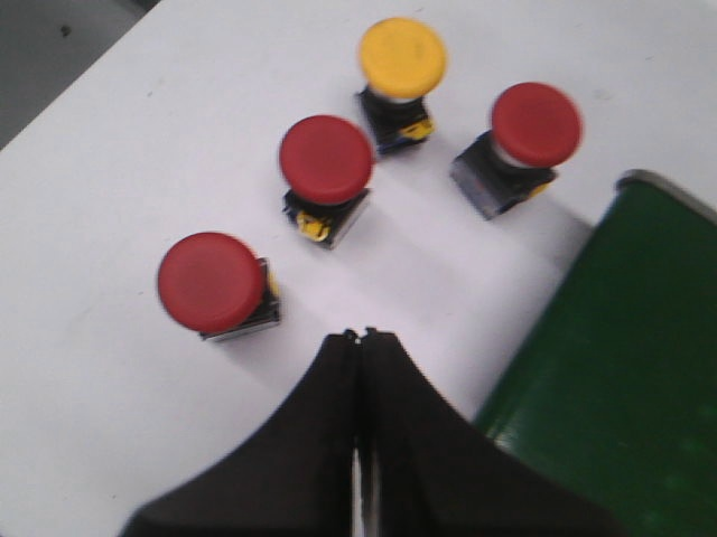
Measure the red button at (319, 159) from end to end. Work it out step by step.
Real size ≈ 3.7 cm
Opposite edges: (279, 159), (372, 159)
Size in pixels = 372 - 279 = 93 px
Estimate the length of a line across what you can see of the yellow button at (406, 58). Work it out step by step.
Real size ≈ 3.7 cm
Opposite edges: (360, 58), (446, 58)
Size in pixels = 446 - 360 = 86 px
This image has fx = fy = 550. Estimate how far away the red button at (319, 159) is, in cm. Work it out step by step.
Distance from the camera = focal length * real size / size in pixels = 550 * 3.7 / 93 = 21.9 cm
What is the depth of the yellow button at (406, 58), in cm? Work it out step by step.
Distance from the camera = focal length * real size / size in pixels = 550 * 3.7 / 86 = 23.7 cm
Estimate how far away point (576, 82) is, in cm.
32.1
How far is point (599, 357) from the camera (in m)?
0.210
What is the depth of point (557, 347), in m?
0.211
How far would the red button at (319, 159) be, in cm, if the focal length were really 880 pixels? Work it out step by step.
Distance from the camera = focal length * real size / size in pixels = 880 * 3.7 / 93 = 35.0 cm
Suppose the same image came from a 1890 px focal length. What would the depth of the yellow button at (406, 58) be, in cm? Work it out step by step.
Distance from the camera = focal length * real size / size in pixels = 1890 * 3.7 / 86 = 81.3 cm
